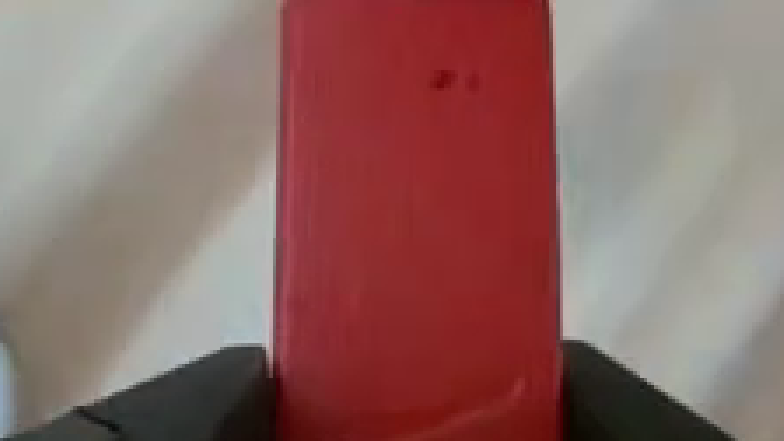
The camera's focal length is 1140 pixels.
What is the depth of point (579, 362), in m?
0.101
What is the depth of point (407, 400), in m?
0.095
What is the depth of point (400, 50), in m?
0.103
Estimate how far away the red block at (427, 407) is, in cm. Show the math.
True size ≈ 2.4 cm
Endpoints: (278, 407), (561, 407)
Apparent size = 561 − 278 = 283 px
Depth = focal length × true size ÷ apparent size = 1140 × 2.4 ÷ 283 = 9.7 cm
